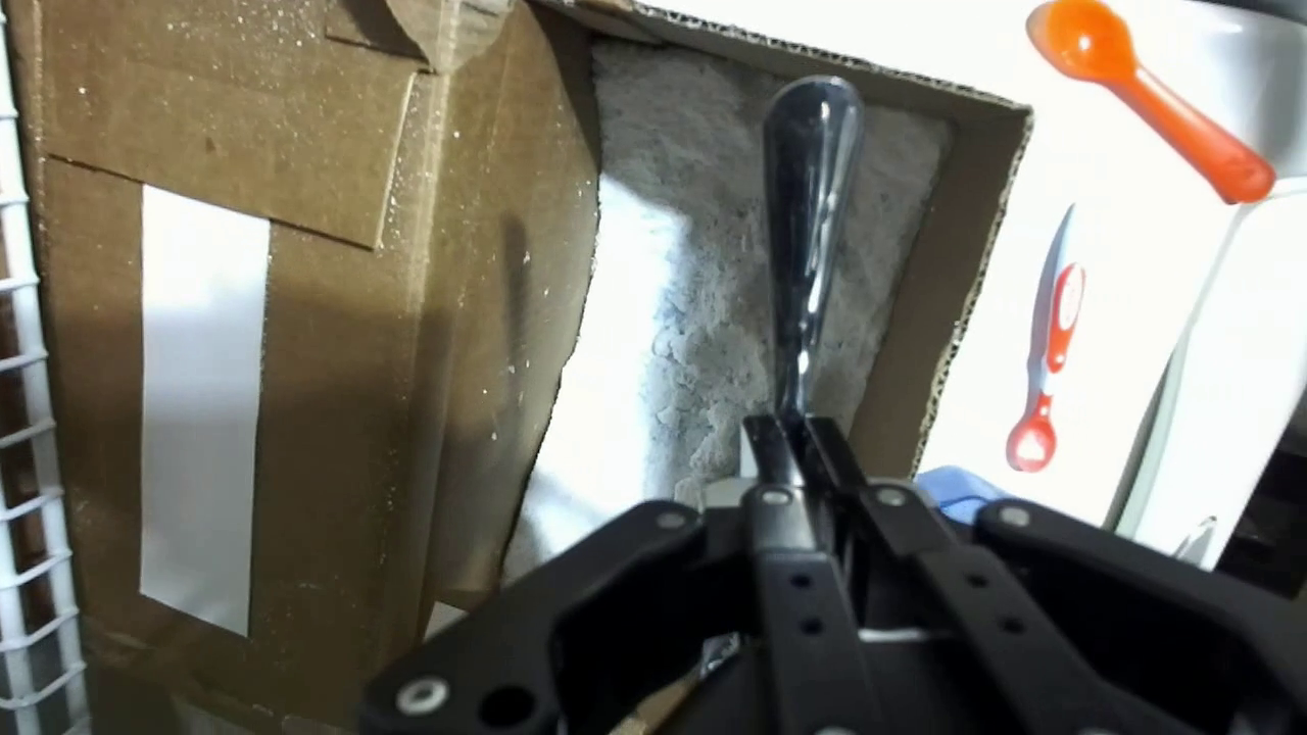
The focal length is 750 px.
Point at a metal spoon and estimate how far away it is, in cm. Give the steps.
Pixel: (815, 193)
Edges: (795, 414), (815, 76)
Size in pixels = sqrt((815 - 795)^2 + (414 - 76)^2) = 339 px
Actual size ≈ 6.9 cm
Depth = focal length * actual size / size in pixels = 750 * 6.9 / 339 = 15.3 cm
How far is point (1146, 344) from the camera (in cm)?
45.3
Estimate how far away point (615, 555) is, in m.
0.109
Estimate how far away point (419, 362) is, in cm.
23.5
